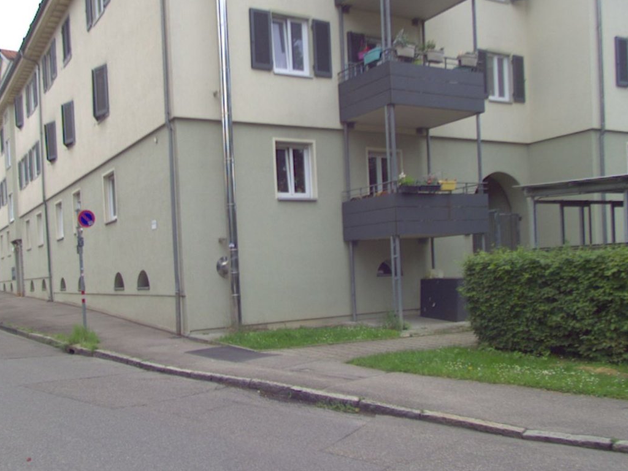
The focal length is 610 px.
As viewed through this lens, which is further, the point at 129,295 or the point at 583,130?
the point at 583,130

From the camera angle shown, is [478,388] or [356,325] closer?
[478,388]

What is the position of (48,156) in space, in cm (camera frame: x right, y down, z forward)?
(-1039, -308, 2294)

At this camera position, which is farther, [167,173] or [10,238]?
[10,238]

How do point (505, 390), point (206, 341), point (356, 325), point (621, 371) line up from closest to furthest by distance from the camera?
point (505, 390) < point (621, 371) < point (206, 341) < point (356, 325)

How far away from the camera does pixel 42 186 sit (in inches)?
967

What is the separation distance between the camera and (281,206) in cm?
1508

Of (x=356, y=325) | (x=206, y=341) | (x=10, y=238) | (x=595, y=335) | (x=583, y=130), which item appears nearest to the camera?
(x=595, y=335)

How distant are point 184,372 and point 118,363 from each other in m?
2.15

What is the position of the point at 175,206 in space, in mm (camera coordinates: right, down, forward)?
(-3119, -654, 13575)

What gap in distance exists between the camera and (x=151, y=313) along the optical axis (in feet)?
49.6

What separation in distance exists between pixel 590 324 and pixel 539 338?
930 mm

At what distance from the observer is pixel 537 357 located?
33.9 ft

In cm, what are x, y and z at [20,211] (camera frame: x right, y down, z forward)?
(-1497, -129, 2958)

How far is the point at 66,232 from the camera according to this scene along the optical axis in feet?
72.4

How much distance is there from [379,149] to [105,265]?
8.74 m

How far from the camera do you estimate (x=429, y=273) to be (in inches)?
653

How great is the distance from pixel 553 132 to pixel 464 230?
19.9 ft

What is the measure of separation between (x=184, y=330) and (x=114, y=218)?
244 inches

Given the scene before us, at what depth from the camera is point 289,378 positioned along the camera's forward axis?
8952mm

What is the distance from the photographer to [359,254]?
53.8 ft

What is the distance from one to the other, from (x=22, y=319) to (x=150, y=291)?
6.73 m

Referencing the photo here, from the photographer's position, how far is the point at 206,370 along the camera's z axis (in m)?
9.98
